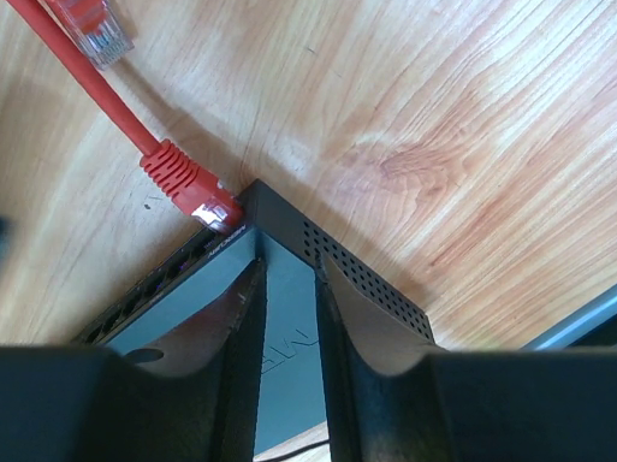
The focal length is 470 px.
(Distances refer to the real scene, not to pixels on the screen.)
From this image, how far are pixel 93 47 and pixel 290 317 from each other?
0.105m

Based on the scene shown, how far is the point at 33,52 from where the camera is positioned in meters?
0.127

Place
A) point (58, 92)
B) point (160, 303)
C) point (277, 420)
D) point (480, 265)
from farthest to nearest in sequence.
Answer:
point (277, 420), point (480, 265), point (160, 303), point (58, 92)

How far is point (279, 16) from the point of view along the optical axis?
124 mm

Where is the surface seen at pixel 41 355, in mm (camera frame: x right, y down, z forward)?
(-19, 9, 33)

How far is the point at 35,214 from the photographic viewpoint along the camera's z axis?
0.541 ft

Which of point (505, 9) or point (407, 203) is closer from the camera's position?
point (505, 9)

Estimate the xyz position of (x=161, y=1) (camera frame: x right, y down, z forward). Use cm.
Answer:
(-4.0, -6.2, 12.1)

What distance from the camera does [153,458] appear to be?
0.143 feet

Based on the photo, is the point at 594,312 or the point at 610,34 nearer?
the point at 610,34

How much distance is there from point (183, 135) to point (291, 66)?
4.1 centimetres

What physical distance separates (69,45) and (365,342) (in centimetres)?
10.5

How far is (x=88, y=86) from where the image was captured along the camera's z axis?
12.5 cm

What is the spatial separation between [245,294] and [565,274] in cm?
14.6

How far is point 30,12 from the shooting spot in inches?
4.38

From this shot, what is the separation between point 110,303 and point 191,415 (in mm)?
163

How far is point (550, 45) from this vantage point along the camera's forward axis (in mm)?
132

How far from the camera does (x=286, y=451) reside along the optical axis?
0.285m

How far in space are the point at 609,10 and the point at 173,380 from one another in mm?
147

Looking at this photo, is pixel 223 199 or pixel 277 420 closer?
pixel 223 199

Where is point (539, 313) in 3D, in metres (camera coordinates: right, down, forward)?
(0.101, 0.036, 0.208)

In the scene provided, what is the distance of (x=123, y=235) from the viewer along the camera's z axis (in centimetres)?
17.2

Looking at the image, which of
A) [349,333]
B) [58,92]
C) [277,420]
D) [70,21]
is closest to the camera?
[349,333]
